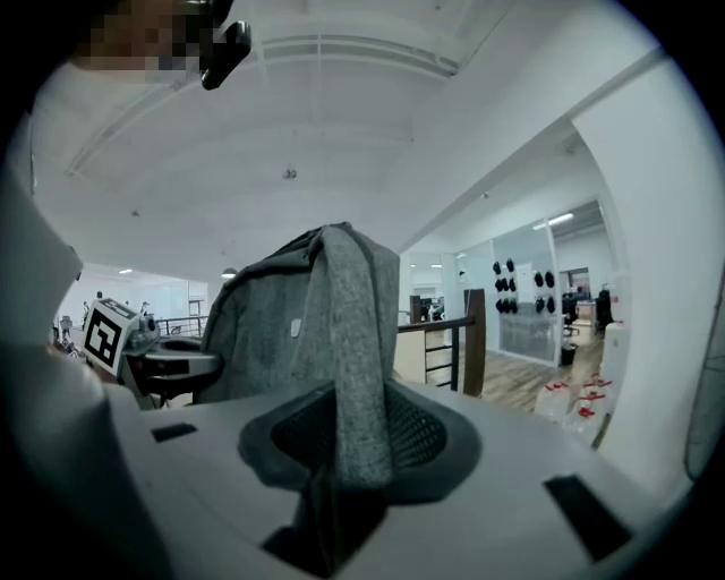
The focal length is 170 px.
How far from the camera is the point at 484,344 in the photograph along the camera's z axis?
4.704 feet

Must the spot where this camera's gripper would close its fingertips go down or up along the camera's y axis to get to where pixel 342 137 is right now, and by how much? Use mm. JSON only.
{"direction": "up", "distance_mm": 2319}

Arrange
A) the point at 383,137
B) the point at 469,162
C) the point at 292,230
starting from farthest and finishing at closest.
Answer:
the point at 292,230
the point at 383,137
the point at 469,162

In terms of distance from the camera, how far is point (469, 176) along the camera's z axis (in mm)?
1199

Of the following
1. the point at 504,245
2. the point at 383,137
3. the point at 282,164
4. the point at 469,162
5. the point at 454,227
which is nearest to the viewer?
the point at 469,162

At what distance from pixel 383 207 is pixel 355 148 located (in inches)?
57.65

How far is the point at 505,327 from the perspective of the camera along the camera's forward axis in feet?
9.28

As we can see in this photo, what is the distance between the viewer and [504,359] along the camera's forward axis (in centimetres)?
256.8

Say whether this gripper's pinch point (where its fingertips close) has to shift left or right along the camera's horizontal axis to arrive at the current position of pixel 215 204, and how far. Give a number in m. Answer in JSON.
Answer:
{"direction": "left", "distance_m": 3.315}

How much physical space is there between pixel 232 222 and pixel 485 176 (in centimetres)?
524.1

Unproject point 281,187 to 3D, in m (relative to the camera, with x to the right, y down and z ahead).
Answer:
(-1.667, -2.114, 2.921)

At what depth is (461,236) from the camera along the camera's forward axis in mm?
3865

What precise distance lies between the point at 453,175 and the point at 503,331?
123.85 inches

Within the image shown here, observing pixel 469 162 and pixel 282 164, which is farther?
pixel 282 164

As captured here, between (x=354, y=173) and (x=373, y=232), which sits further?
(x=373, y=232)

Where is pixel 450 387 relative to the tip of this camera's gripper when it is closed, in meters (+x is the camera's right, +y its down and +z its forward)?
(0.825, 0.859, 1.306)

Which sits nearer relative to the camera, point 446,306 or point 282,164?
point 282,164

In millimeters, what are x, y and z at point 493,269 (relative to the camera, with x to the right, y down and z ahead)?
(2710, -498, 3093)

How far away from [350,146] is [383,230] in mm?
1890

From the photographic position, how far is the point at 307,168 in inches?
101.26

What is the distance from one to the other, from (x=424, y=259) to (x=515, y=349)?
10.046 ft

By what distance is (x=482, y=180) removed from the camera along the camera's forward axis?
3.628 ft

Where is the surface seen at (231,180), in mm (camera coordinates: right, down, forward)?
(-2485, -2097, 2377)

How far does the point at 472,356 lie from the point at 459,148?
2023 millimetres

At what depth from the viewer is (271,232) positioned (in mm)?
4597

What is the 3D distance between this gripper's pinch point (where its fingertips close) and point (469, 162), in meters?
1.85

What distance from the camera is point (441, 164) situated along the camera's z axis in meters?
1.53
